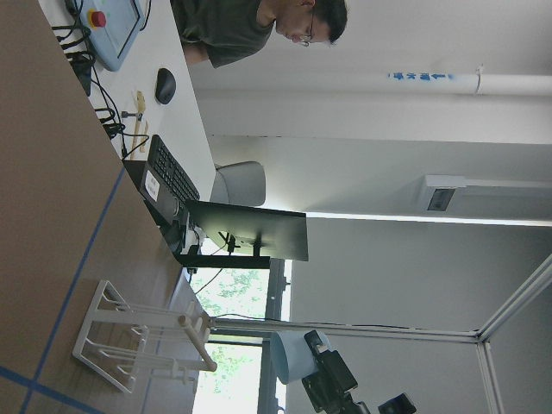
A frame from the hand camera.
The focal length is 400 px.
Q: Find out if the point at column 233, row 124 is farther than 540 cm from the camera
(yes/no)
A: no
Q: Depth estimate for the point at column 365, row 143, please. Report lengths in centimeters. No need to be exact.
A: 236 cm
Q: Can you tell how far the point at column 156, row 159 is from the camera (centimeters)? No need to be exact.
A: 113 cm
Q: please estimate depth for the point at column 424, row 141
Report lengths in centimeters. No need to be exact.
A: 230 cm
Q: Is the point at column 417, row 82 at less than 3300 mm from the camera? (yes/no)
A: yes
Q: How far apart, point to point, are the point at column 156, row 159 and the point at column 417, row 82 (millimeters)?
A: 1798 mm
